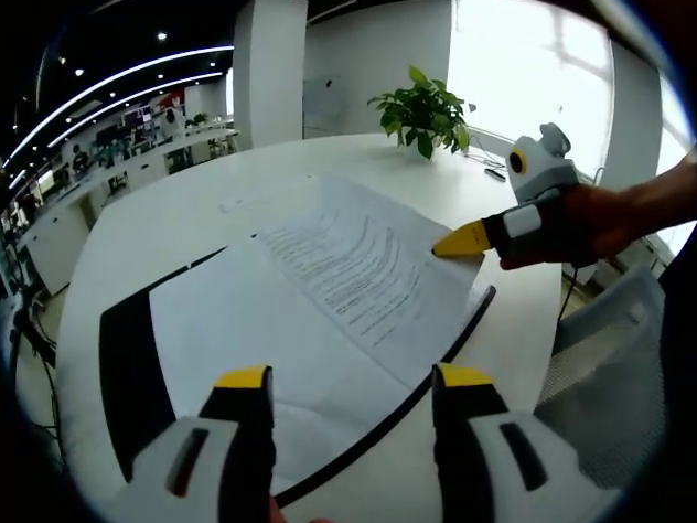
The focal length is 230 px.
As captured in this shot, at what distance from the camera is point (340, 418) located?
150 mm

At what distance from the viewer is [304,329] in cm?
21.5

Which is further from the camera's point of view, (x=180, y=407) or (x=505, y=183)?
(x=505, y=183)

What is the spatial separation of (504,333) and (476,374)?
18.3cm

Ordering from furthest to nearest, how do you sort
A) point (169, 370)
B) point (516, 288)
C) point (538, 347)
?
point (516, 288), point (538, 347), point (169, 370)

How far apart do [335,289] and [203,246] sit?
0.239 m

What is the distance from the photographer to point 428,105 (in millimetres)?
671

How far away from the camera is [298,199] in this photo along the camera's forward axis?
18.16 inches

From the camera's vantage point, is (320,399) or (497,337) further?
(497,337)

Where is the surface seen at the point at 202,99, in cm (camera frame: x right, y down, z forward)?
(-427.5, -468.9, 450.5)

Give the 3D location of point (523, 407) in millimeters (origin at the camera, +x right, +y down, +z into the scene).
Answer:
(170, 143, 143)

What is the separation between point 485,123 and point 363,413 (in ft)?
8.441

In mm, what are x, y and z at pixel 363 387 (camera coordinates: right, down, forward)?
(12, 104, 171)

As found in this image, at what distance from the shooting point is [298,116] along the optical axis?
2544 millimetres

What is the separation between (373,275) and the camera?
0.904 ft

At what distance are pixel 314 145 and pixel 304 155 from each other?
0.223 m

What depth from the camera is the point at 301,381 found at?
174 millimetres

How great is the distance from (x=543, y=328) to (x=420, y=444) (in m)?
0.222

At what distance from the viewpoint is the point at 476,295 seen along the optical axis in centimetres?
23.9

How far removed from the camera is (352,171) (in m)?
0.624

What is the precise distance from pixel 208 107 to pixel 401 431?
7.742 metres

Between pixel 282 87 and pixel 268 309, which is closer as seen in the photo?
pixel 268 309

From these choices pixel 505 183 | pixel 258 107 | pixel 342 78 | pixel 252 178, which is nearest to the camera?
pixel 252 178
